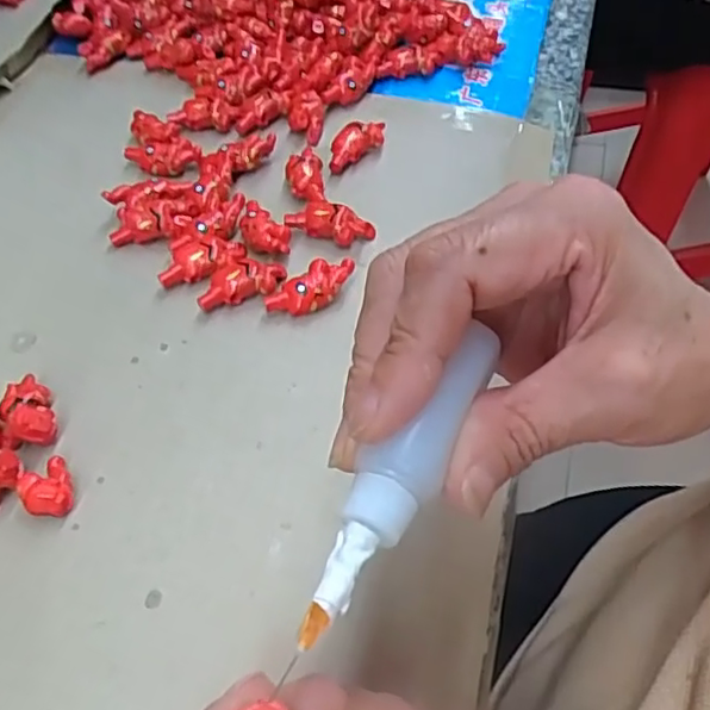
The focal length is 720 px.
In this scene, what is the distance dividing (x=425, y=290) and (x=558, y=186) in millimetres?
46

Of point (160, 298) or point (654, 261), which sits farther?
point (160, 298)

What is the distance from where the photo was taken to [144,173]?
37.6cm

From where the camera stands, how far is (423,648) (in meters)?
0.234

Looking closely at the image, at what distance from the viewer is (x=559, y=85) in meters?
0.438

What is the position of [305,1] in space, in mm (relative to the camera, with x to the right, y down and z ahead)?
(-30, -212, 431)

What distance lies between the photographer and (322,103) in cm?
40.1

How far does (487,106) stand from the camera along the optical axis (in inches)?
16.07

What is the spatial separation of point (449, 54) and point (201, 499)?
29.8 centimetres

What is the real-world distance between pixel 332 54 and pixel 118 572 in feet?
0.986

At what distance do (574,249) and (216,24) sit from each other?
13.51 inches

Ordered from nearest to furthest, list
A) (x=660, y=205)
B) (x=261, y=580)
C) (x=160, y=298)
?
(x=261, y=580)
(x=160, y=298)
(x=660, y=205)

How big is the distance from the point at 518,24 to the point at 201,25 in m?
0.200

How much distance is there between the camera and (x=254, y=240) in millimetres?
336

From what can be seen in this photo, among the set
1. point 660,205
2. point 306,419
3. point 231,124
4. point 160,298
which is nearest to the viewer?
point 306,419

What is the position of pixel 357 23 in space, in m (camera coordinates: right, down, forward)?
(0.002, -0.188, 0.406)

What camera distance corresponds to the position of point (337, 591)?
16.1 cm

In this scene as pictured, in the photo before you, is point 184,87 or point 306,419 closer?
point 306,419

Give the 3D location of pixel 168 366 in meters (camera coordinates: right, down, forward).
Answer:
(-0.080, 0.005, 0.307)

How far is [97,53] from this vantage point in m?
0.427

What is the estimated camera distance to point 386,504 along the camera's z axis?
0.172 m

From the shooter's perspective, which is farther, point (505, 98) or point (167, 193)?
point (505, 98)

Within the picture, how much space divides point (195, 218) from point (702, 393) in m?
0.242
